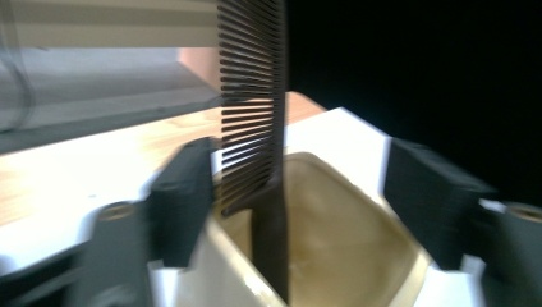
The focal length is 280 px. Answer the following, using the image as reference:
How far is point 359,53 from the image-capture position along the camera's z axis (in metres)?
1.142

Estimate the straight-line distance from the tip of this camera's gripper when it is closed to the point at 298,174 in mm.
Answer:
47

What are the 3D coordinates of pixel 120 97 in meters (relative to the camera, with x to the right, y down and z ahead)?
(-0.864, -0.321, 1.586)

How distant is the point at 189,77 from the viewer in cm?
201.4

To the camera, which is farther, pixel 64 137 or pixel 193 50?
pixel 193 50

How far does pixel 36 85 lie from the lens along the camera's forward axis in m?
1.480

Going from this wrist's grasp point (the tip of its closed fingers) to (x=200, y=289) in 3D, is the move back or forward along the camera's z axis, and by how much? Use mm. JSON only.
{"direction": "back", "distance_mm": 23}

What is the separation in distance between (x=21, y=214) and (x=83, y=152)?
84 millimetres

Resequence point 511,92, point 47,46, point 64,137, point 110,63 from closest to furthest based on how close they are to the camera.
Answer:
point 511,92 < point 47,46 < point 64,137 < point 110,63

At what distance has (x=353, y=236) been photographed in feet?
0.489

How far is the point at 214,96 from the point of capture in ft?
6.202

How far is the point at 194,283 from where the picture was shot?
3.56 inches

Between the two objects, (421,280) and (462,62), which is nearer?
(421,280)

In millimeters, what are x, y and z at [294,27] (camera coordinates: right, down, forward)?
(111, -599, 1312)

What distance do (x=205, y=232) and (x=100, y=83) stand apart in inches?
75.19

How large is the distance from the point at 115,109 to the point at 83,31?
0.419 m

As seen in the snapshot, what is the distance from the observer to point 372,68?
112.8 cm

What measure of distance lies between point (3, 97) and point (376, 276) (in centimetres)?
183.8

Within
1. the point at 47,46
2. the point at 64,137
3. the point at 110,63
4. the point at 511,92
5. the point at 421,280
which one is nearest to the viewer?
the point at 421,280

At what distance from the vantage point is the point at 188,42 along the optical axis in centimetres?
155.1

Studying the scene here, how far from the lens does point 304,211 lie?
0.544ft

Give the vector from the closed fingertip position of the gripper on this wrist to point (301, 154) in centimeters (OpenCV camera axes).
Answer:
(0.6, -0.2, 3.9)

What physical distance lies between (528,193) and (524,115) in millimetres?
265

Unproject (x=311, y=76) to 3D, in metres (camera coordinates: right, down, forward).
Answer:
(0.194, -0.375, 1.342)

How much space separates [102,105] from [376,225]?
1684 millimetres

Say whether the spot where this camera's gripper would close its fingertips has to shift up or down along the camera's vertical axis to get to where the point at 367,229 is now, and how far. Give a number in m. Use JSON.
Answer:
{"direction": "down", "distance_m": 0.037}

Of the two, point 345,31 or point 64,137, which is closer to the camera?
point 345,31
